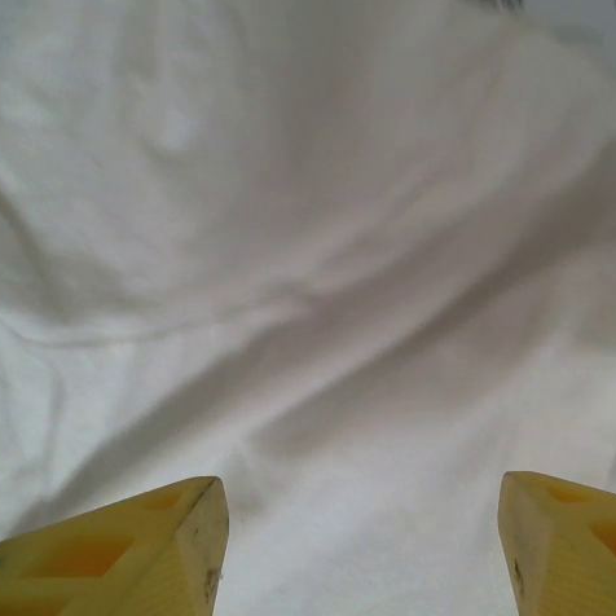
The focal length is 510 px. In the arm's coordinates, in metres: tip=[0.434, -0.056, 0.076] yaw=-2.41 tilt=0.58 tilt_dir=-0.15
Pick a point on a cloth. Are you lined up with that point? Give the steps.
Cloth: at (351, 256)
Where the gripper would land: (440, 423)
Gap right in the picture ~ -0.027 m
Gap up in the picture ~ 0.050 m
Picture right, in the arm's axes = (cos(yaw), sin(yaw)) = (cos(-2.41), sin(-2.41)) = (-0.744, -0.668)
Picture up, in the arm's axes = (-sin(yaw), cos(yaw)) = (0.668, -0.744)
Move = gap right * picture right + gap up * picture up = -0.027 * (-0.744, -0.668) + 0.050 * (0.668, -0.744) = (0.053, -0.019) m
Target = tip + move = (0.434, -0.056) + (0.053, -0.019) = (0.487, -0.075) m
Length of the move = sqrt(0.053**2 + (-0.019)**2) = 0.056 m
Lined up (within 0.02 m)? 0.056 >= 0.02, so no
